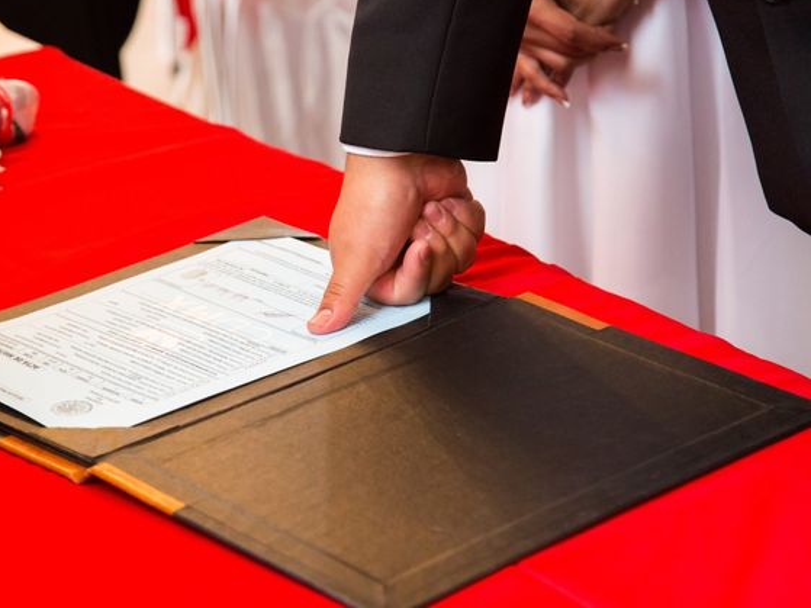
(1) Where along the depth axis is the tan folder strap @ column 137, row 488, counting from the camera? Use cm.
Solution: 100.7 centimeters
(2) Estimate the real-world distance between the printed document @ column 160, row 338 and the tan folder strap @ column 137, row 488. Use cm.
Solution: 16.2 centimeters
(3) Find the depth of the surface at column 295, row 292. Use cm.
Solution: 121.1 centimeters
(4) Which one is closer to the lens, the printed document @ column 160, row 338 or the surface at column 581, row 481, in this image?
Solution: the surface at column 581, row 481
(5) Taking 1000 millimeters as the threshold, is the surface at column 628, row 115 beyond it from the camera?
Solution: yes
